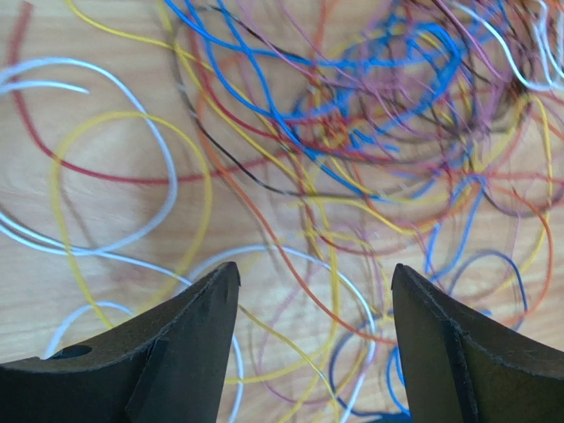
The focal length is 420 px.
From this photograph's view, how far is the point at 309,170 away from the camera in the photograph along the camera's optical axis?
233mm

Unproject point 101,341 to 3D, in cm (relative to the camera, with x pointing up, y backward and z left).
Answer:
(-2.5, -8.2, 3.4)

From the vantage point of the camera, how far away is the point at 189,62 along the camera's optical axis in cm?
21.3

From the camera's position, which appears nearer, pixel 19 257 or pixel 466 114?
pixel 19 257

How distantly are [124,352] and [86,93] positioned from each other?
163 millimetres

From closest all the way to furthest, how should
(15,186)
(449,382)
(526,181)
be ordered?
1. (449,382)
2. (15,186)
3. (526,181)

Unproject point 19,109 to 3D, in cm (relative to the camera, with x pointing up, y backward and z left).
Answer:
(4.5, -19.5, 11.5)

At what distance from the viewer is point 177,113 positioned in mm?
213

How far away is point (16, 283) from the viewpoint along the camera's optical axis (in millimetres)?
201

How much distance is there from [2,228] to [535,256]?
32.0cm

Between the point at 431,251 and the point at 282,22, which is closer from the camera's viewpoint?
the point at 282,22

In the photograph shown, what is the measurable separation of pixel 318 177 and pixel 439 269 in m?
0.102

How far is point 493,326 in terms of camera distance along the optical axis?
86 mm

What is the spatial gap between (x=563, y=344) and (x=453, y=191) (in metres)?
0.160

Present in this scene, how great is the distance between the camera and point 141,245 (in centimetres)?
21.4

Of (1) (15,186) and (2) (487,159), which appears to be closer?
(1) (15,186)

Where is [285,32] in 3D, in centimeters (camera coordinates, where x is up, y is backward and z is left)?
(9.4, -22.4, -0.2)

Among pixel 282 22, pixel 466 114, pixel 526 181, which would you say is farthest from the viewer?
pixel 526 181

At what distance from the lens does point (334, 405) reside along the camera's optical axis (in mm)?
250

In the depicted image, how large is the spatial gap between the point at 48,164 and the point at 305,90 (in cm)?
13.1

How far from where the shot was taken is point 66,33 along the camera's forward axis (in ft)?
0.650

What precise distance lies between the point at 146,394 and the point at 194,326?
2.6 centimetres

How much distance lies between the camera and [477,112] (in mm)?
258
